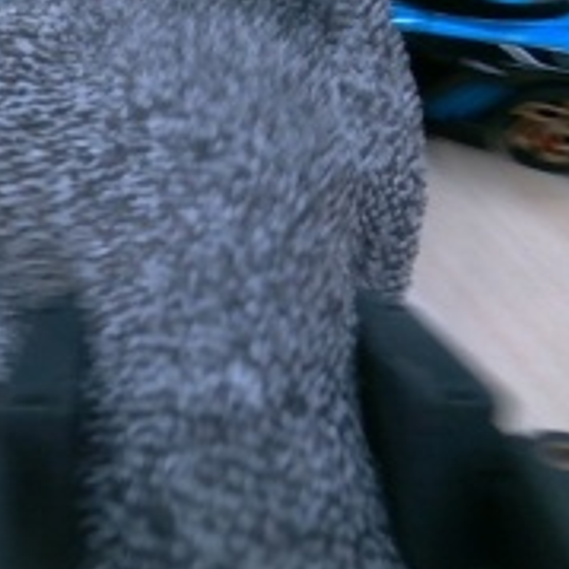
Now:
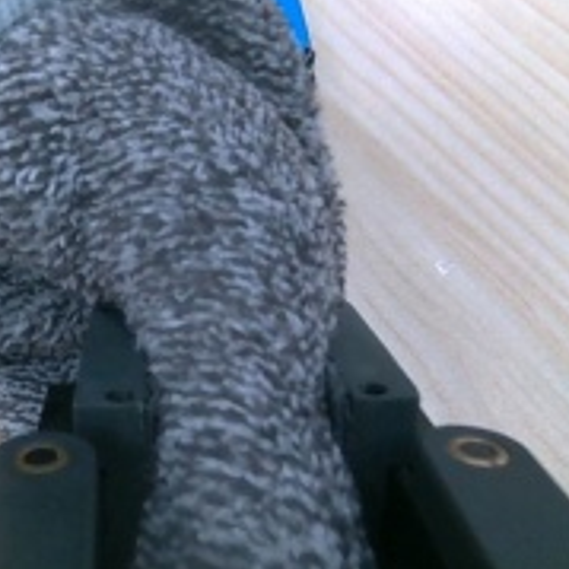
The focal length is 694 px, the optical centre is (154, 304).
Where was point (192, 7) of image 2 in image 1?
moved
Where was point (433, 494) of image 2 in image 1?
on the gripper
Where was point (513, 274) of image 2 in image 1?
out of view
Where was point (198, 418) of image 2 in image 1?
moved
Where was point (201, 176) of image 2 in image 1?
moved
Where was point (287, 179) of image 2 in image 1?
moved
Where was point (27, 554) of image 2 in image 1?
on the gripper
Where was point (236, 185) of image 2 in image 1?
moved
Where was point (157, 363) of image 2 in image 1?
moved
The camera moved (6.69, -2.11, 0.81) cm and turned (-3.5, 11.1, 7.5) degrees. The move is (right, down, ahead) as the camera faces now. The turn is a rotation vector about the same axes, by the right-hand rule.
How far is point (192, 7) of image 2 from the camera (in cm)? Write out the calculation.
Same point in image 1: it moved, so can't triangulate
Depth ~ 8.1 cm
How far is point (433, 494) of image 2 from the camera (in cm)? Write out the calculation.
Same point in image 1: it moves with the camera, so can't triangulate
Depth ~ 6.5 cm
